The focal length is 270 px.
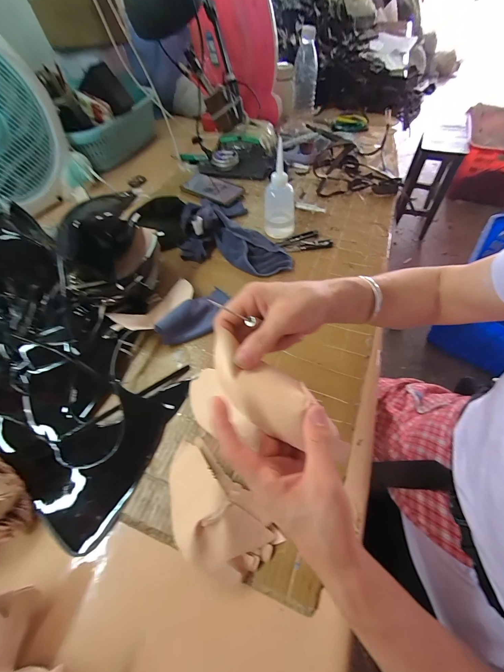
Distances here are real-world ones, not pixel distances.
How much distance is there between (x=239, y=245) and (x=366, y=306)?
13.59 inches

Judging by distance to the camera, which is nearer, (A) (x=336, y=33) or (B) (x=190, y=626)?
(B) (x=190, y=626)

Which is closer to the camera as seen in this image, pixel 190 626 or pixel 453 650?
pixel 453 650

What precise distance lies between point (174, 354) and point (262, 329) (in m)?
0.257

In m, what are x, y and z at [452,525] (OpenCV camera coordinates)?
(0.217, 0.206, 0.268)

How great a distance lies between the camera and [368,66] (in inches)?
38.46

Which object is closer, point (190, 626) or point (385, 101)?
point (190, 626)

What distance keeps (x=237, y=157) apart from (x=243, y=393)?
746 mm

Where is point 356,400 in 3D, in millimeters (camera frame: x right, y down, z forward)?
(154, 95, 377)

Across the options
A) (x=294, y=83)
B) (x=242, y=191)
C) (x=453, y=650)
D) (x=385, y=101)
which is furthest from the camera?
(x=385, y=101)

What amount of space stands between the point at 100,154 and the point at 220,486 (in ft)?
2.975

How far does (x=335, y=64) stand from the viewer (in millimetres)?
978

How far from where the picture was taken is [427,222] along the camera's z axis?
1685 millimetres

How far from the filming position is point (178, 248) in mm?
593

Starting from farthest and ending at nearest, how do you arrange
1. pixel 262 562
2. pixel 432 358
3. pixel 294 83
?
pixel 432 358, pixel 294 83, pixel 262 562

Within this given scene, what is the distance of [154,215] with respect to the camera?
641 millimetres

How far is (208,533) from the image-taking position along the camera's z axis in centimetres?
27.3

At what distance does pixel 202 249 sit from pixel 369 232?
1.192 feet

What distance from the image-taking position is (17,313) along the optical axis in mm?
436

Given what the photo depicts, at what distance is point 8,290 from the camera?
1.376 ft

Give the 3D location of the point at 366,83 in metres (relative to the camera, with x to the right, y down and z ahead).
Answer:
(0.405, -0.879, 0.958)

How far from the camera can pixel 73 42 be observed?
0.756 meters

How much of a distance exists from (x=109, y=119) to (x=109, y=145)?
0.058 m
